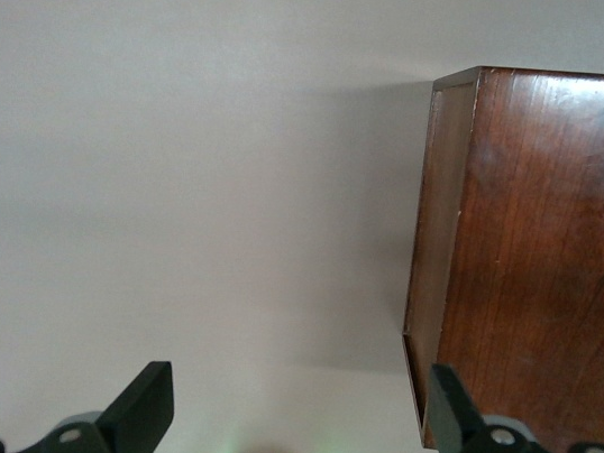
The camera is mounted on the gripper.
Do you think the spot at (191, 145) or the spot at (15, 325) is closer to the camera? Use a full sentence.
For the spot at (191, 145) versus the spot at (15, 325), closer to the camera is the spot at (191, 145).
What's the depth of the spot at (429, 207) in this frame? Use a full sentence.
Measured from the camera, the spot at (429, 207) is 0.488 meters away.
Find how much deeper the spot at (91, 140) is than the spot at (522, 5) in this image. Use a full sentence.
Subtracting the depth of the spot at (522, 5) from that of the spot at (91, 140) gives 0.111 meters.
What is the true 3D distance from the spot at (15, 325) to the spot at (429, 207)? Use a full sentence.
Measured point to point, the spot at (15, 325) and the spot at (429, 207) are 0.638 meters apart.
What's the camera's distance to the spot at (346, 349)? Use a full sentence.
The distance between the lens and the spot at (346, 349) is 0.628 meters.
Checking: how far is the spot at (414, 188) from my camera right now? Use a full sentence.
The spot at (414, 188) lies at roughly 0.553 meters from the camera.
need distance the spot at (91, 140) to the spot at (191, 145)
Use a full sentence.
The estimated distance from the spot at (191, 145) to the spot at (91, 140) is 0.137 meters.
